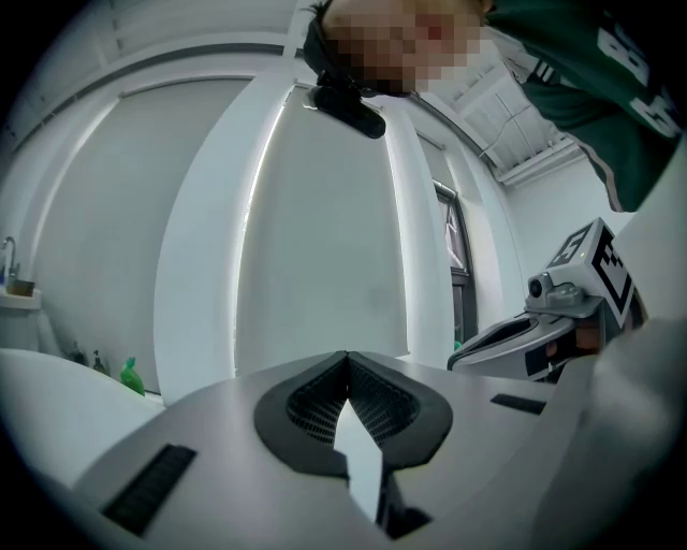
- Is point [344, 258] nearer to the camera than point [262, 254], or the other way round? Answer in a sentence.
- For point [262, 254] versus point [344, 258], closer to the camera is point [262, 254].
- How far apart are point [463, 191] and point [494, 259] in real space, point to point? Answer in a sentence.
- Between point [463, 191] and point [494, 259], the distance is 66.7 cm.
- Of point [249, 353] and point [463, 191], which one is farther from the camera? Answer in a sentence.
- In this photo, of point [463, 191] and point [249, 353], the more distant one is point [463, 191].
